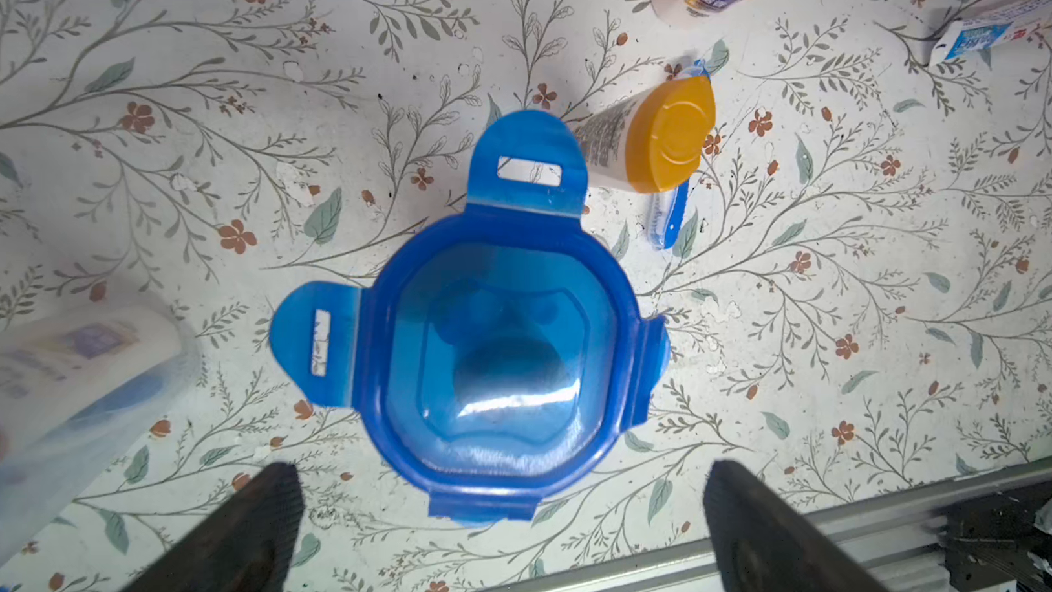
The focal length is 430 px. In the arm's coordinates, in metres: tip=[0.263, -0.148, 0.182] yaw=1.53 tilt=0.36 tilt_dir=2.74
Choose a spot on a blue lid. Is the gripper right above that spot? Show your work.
Blue lid: at (494, 353)
Going straight down, the gripper lands at: (502, 421)
Offset right in the image ≈ -0.002 m
Offset up in the image ≈ 0.019 m
Image right, in the arm's axes = (cos(yaw), sin(yaw)) = (cos(1.53), sin(1.53)) = (0.041, 0.999)
Image up, in the arm's axes = (-sin(yaw), cos(yaw)) = (-0.999, 0.041)
Move = offset right * image right + offset up * image up = -0.002 * (0.041, 0.999) + 0.019 * (-0.999, 0.041) = (-0.019, -0.001) m
Goal = tip + move = (0.263, -0.148) + (-0.019, -0.001) = (0.244, -0.149) m
Length of the move = sqrt((-0.019)^2 + (-0.001)^2) = 0.019 m
Lined up (within 0.02 m)? 0.019 < 0.02, so yes
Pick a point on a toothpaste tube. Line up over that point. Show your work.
Toothpaste tube: at (998, 32)
Going straight down, the gripper lands at: (502, 421)
Offset right in the image ≈ 0.348 m
Offset up in the image ≈ 0.152 m
Image right, in the arm's axes = (cos(yaw), sin(yaw)) = (cos(1.53), sin(1.53)) = (0.041, 0.999)
Image up, in the arm's axes = (-sin(yaw), cos(yaw)) = (-0.999, 0.041)
Move = offset right * image right + offset up * image up = 0.348 * (0.041, 0.999) + 0.152 * (-0.999, 0.041) = (-0.138, 0.354) m
Goal = tip + move = (0.263, -0.148) + (-0.138, 0.354) = (0.125, 0.206) m
Length of the move = sqrt((-0.138)^2 + 0.354^2) = 0.380 m
Lined up before the move (within 0.02 m)? 0.380 >= 0.02, so no
